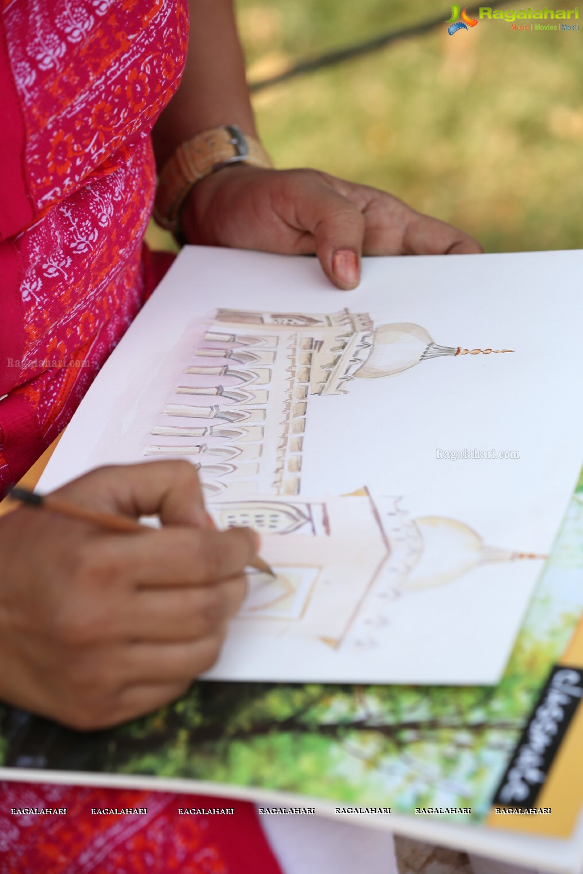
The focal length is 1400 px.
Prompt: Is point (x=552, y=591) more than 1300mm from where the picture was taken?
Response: No.

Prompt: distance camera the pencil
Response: About 639mm.

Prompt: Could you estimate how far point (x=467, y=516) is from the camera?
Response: About 715mm.

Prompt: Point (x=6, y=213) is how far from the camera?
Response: About 756mm.

